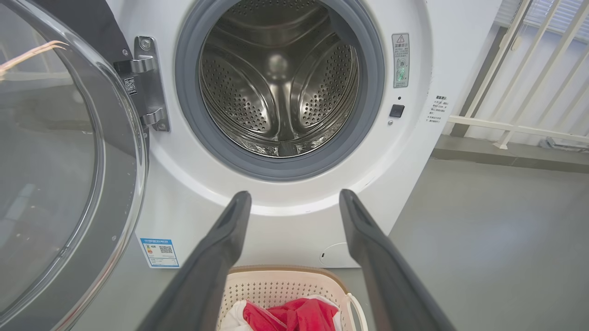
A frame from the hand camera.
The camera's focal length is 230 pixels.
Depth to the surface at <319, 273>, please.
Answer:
44.4 cm
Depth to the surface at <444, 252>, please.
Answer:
69.8 cm
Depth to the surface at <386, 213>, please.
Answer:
49.1 cm
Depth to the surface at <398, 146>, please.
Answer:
41.6 cm
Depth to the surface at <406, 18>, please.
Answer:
31.3 cm
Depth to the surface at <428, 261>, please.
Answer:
65.6 cm
